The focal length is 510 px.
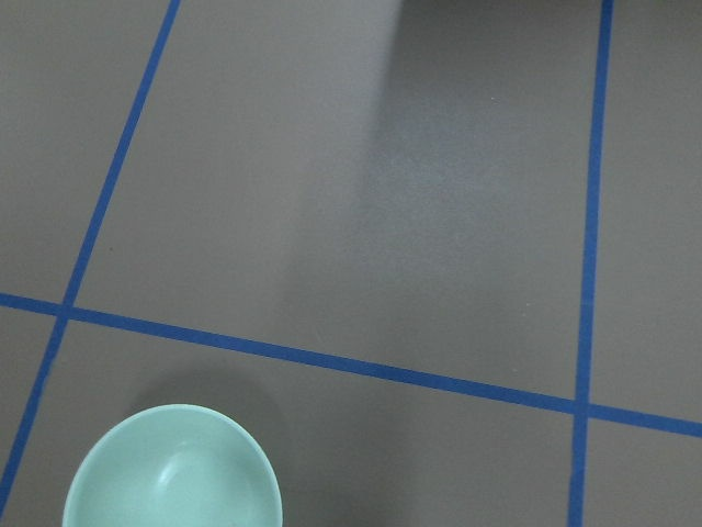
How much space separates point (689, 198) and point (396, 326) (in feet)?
0.85

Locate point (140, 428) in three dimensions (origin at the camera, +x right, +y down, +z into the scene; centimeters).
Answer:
(-14.0, 11.1, 33.7)

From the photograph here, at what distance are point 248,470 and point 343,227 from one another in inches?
7.62

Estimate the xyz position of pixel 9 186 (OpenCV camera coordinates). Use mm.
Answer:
(-295, -65, 436)

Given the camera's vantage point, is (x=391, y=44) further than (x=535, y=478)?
Yes

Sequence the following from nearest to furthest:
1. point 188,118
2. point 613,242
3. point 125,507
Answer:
point 125,507 < point 613,242 < point 188,118

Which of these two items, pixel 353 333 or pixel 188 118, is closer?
pixel 353 333

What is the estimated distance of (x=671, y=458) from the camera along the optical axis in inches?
13.99

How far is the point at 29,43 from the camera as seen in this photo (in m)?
0.47

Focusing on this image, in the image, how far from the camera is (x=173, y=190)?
428 millimetres

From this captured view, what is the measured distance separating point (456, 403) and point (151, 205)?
29.2 cm

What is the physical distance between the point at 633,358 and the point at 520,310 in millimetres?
88

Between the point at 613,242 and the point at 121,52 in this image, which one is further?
the point at 121,52

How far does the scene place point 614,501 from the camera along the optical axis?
13.77 inches

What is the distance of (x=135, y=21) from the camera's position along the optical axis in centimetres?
47.5

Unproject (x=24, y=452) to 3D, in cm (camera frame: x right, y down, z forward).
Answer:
(-24.4, 14.3, 37.6)

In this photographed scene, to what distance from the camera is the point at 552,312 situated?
0.39 meters

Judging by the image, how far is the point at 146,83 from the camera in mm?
457

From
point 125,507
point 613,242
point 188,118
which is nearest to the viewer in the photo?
point 125,507

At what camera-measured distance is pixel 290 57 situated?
458mm

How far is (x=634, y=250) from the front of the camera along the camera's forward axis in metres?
0.40

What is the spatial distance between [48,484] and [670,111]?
574 millimetres

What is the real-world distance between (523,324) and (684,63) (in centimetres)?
27.8
